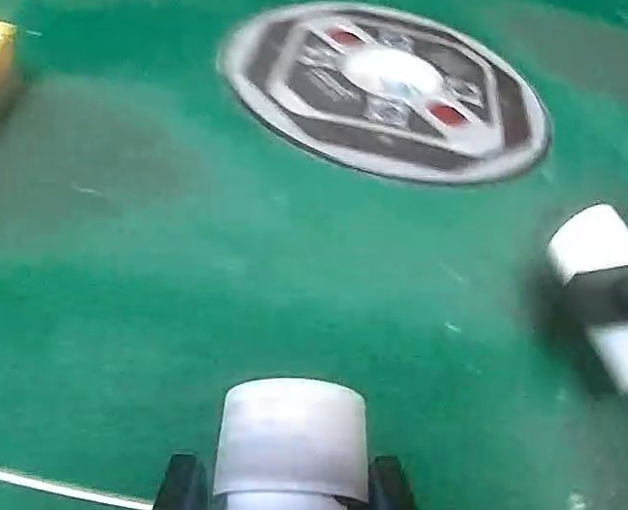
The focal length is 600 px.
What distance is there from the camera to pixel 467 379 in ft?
0.71

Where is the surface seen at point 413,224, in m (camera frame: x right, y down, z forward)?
(0.044, -0.014, 0.266)

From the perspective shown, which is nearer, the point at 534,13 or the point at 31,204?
the point at 31,204

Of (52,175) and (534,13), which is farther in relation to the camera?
(534,13)

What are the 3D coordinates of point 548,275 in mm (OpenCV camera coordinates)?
(108, 8, 261)

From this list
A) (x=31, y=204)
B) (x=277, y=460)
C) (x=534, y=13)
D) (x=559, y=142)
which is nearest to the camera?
(x=277, y=460)

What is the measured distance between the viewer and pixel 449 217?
0.901ft

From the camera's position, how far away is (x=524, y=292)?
0.25 metres

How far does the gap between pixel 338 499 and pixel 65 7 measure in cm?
38.5

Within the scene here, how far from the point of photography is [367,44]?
1.233 feet

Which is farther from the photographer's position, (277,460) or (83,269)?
(83,269)

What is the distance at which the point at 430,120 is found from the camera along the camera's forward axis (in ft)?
1.06

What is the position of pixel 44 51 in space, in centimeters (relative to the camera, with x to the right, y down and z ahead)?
(-16.1, -12.8, 32.5)

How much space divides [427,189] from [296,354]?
116 mm

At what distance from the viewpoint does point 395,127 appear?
315 mm

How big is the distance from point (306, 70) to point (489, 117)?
110 mm

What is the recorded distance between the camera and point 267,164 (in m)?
0.28

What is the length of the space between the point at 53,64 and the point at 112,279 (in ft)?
0.56

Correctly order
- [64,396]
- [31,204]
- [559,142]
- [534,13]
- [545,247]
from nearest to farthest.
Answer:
[64,396] → [31,204] → [545,247] → [559,142] → [534,13]

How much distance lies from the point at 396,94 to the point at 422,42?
0.08m

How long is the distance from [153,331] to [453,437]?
113 mm

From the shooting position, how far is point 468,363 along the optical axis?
0.22 meters

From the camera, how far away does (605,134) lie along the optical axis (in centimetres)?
35.8
